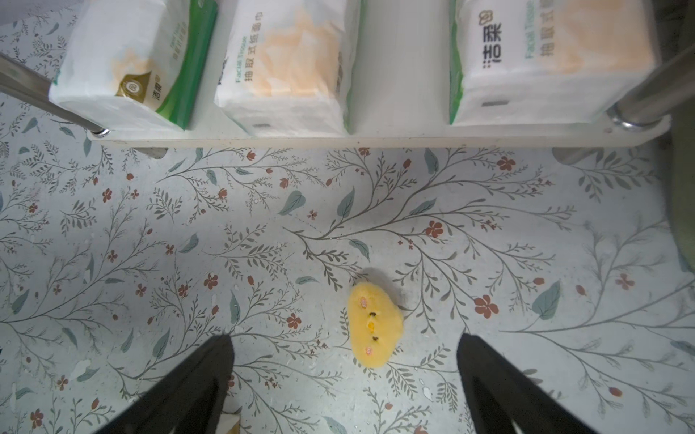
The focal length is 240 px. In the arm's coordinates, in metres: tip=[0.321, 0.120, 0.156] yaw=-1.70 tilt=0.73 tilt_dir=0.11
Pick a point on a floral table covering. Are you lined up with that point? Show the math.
Floral table covering: at (517, 249)
Going straight down, the gripper lands at: (374, 311)
Gap right in the image ≈ 0.128 m
Gap up in the image ≈ 0.050 m
Image right, in the arm's axes = (cos(yaw), sin(yaw)) = (cos(-1.70), sin(-1.70)) = (-0.129, -0.992)
Image up, in the arm's axes = (-sin(yaw), cos(yaw)) = (0.992, -0.129)
Move = gap right × image right + gap up × image up = 0.128 × (-0.129, -0.992) + 0.050 × (0.992, -0.129) = (0.033, -0.133) m
New position = tip + move = (0.321, 0.120) + (0.033, -0.133) = (0.354, -0.013) m
Length of the move = √(0.033² + (-0.133)²) = 0.137 m
Lined up (within 0.02 m)? 0.137 ≥ 0.02, so no
